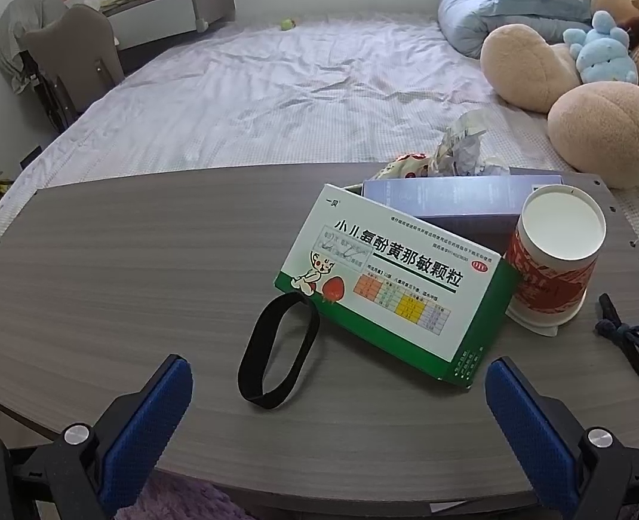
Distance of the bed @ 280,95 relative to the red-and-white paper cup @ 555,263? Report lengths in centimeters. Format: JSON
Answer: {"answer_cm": 73.1}
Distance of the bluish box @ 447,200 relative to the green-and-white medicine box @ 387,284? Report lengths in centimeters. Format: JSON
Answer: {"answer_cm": 8.1}
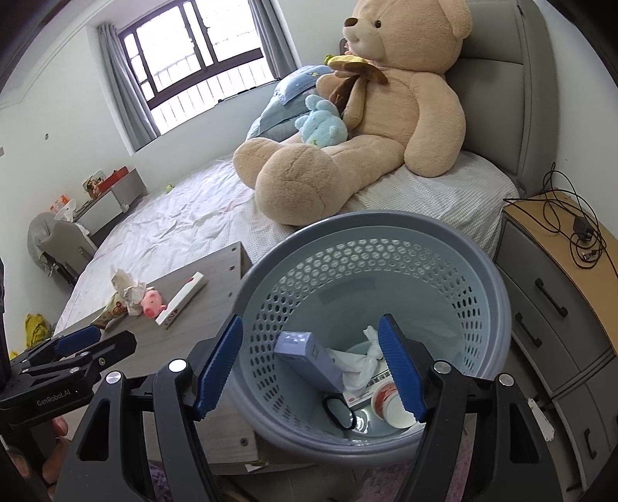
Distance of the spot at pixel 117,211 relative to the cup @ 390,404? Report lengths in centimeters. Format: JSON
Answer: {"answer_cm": 179.6}
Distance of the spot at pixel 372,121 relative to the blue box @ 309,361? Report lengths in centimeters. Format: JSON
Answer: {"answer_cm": 71.9}
